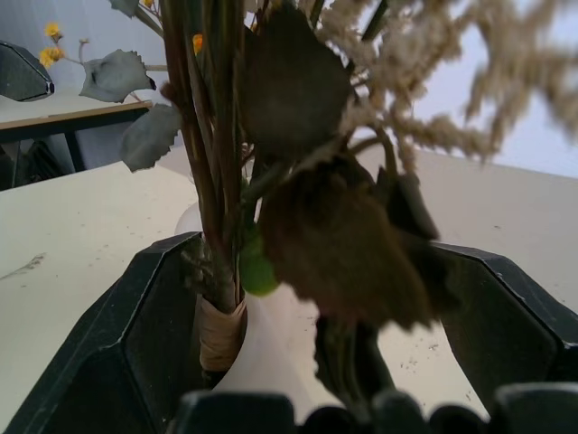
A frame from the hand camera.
Report the depth difference of pixel x=226, y=168 with respect to pixel x=113, y=327. Answer in a sentence. The depth offset of pixel x=226, y=168 relative to pixel x=113, y=327 is 2.5 cm.
What's the camera's distance to pixel x=213, y=255? Answer in a sentence. From the look of it, pixel x=213, y=255 is 9.8 cm from the camera.
distance from camera to pixel x=120, y=278? Answer in a sentence. Looking through the camera, pixel x=120, y=278 is about 7.1 cm away.
Could you tell me how far apart pixel x=140, y=306 and pixel x=213, y=255 really are? Answer in a sentence. From pixel x=140, y=306 to pixel x=213, y=255 it is 3.5 cm.
